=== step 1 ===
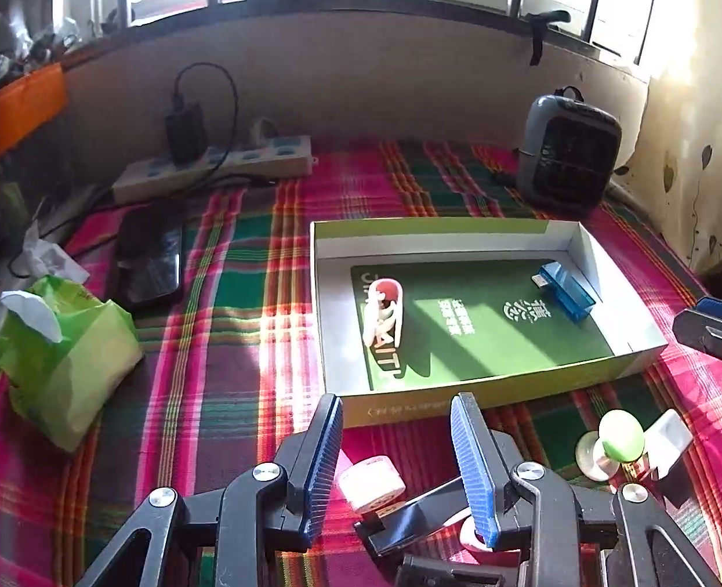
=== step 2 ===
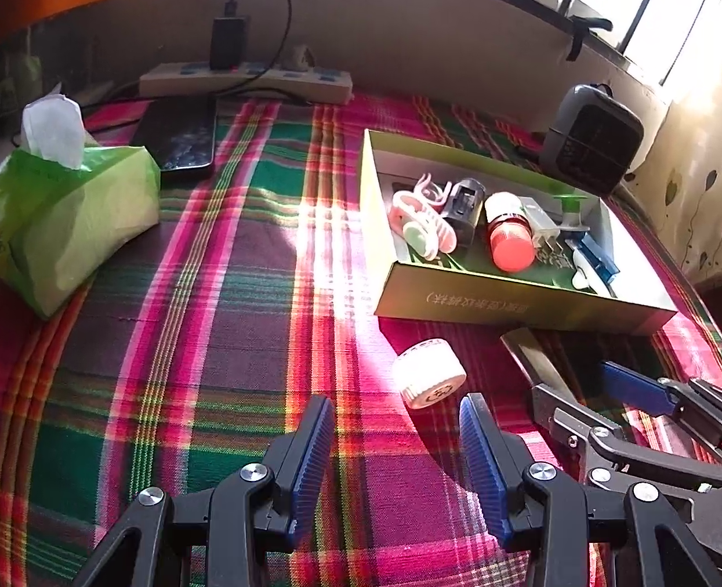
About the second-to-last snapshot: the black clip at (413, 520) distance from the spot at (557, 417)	111 millimetres
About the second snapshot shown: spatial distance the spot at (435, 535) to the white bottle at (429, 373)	64 millimetres
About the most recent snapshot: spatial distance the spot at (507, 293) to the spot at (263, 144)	215 millimetres
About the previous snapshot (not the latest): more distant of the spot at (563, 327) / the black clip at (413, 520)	The spot at (563, 327)
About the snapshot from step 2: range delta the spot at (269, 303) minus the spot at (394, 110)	-226 millimetres
